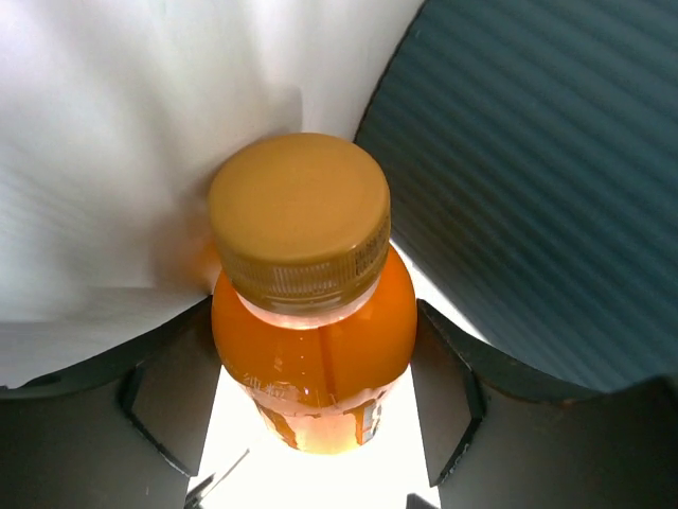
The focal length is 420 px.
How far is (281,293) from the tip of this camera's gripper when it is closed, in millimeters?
68

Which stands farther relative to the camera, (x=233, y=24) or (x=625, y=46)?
(x=625, y=46)

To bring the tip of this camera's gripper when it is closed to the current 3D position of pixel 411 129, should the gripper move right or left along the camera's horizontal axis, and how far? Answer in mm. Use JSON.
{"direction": "right", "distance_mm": 27}

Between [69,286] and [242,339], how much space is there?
1.52 inches

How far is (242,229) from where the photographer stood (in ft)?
0.261

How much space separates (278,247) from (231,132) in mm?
27

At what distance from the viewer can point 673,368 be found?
0.093 m

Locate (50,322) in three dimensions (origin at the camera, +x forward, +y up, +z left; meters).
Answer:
(0.084, -0.013, 0.057)

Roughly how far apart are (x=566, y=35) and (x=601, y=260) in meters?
0.051

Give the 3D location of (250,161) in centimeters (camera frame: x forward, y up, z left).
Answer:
(8.9, 2.1, 1.7)

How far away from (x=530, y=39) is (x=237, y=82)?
0.220 feet

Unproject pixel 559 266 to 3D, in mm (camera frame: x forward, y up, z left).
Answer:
(101, -2, -56)

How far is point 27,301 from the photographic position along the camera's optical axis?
75 mm

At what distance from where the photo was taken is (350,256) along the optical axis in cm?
7.9

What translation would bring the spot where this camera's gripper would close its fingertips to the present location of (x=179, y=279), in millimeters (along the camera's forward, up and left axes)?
(-38, 11, 35)

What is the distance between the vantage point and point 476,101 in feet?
0.329

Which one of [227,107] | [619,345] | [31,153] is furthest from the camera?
[619,345]

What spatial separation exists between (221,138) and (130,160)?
2.0 centimetres

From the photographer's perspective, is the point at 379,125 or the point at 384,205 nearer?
the point at 384,205

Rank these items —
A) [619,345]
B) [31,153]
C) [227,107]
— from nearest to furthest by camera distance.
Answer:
1. [31,153]
2. [227,107]
3. [619,345]

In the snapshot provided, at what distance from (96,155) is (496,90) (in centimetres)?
8.6

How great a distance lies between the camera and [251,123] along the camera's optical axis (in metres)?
0.088

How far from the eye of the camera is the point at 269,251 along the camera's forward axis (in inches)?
3.03

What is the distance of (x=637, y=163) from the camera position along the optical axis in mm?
87

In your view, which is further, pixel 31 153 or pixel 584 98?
pixel 584 98

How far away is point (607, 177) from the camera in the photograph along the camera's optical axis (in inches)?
3.55
